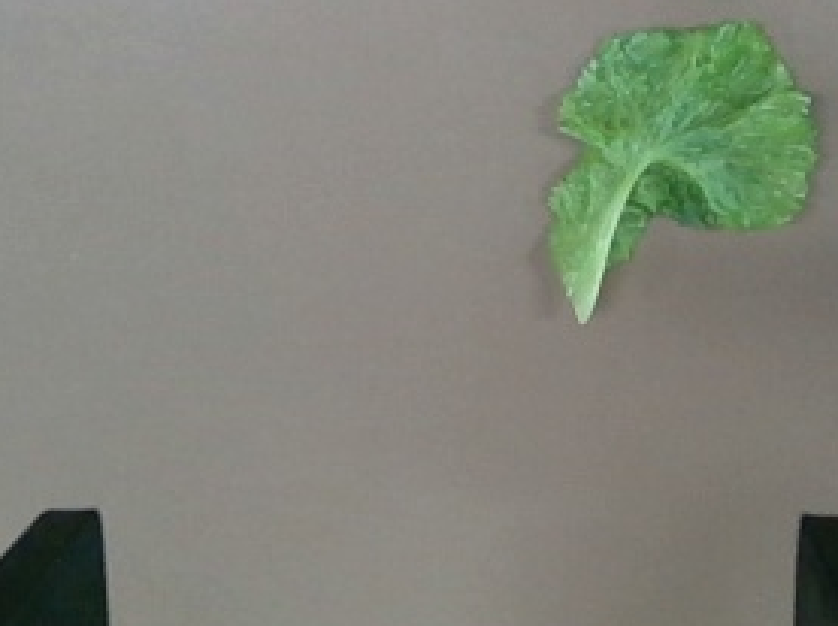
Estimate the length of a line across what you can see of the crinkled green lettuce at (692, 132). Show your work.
True span: about 14.3 cm
Edges: (548, 205), (794, 82)
Span in pixels = sqrt((794 - 548)^2 + (205 - 82)^2) = 275 px
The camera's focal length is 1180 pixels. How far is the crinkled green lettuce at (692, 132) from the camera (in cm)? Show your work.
Depth = focal length * true span / span in pixels = 1180 * 14.3 / 275 = 61.4 cm
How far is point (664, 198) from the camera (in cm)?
61.9
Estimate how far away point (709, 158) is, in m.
0.598
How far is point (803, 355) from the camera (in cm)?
63.7
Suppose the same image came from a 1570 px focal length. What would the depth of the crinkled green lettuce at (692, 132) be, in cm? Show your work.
Depth = focal length * true span / span in pixels = 1570 * 14.3 / 275 = 81.6 cm
